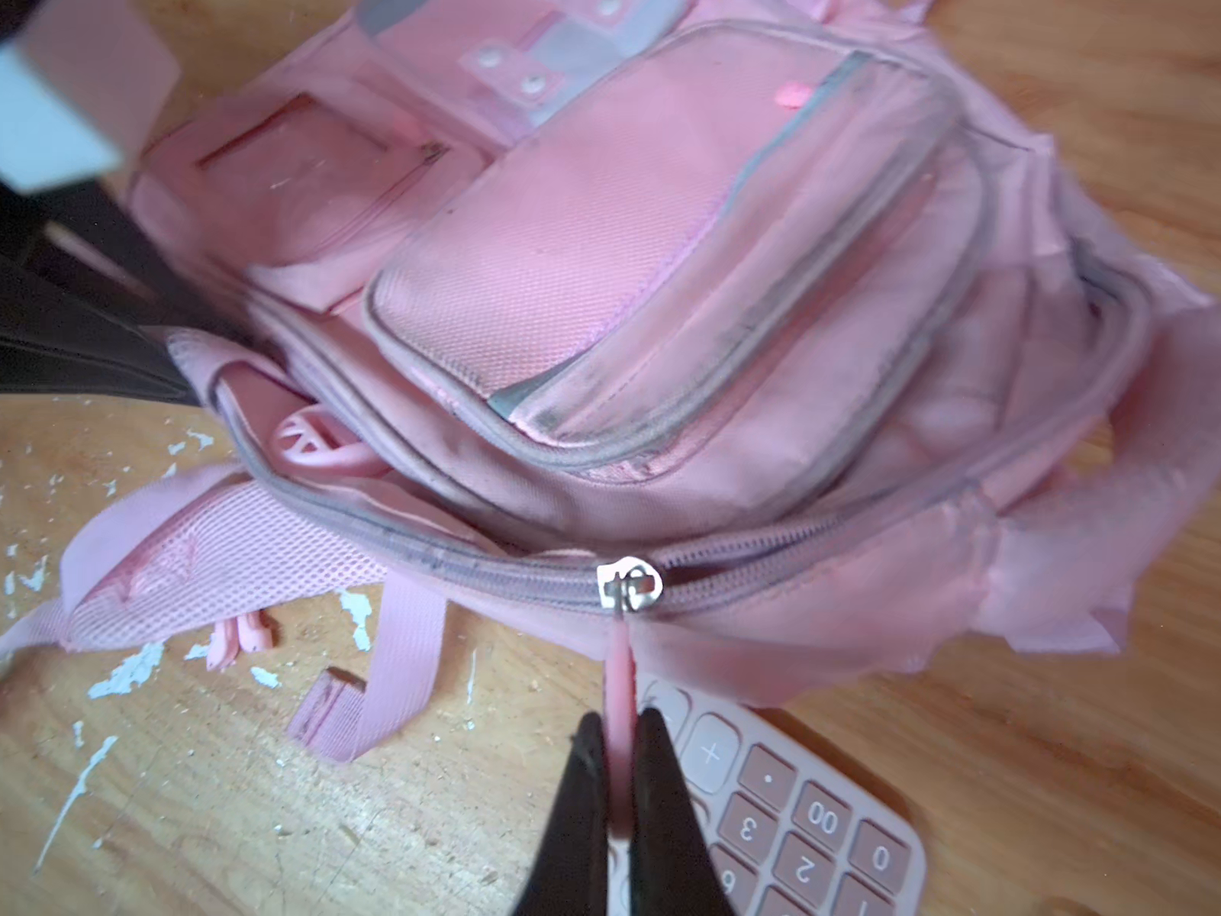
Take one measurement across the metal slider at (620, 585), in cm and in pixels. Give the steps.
Actual span ≈ 1.5 cm
Opposite edges: (598, 589), (661, 579)
Span in the image = √((661 − 598)² + (589 − 579)²) = 64 px
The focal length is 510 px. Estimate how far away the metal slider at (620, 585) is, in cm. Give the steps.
Depth = focal length × actual span / span in the image = 510 × 1.5 / 64 = 12.0 cm
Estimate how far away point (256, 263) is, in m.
0.203
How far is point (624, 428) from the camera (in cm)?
14.5
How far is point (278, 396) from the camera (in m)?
0.175
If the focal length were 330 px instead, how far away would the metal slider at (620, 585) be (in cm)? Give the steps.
Depth = focal length × actual span / span in the image = 330 × 1.5 / 64 = 7.7 cm
